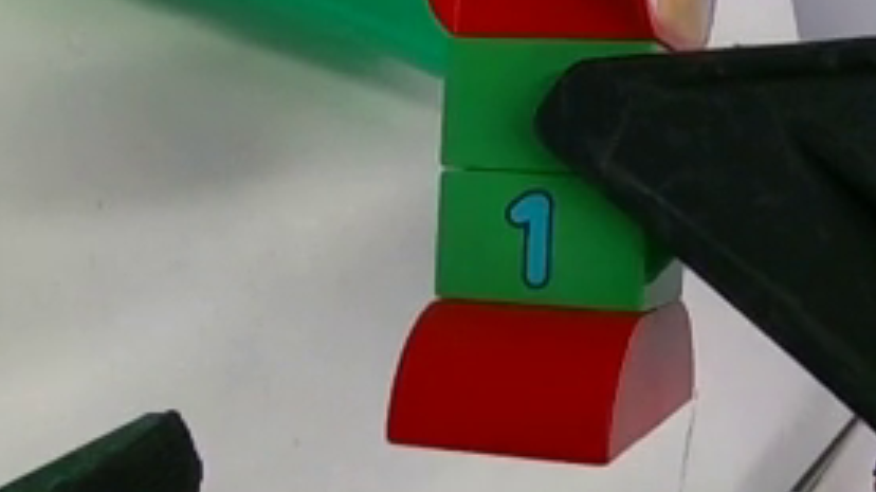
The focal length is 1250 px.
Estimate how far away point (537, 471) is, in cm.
45.8
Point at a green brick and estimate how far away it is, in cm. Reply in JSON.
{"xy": [541, 239], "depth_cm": 16.7}
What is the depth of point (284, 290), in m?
0.357
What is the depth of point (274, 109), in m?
0.359
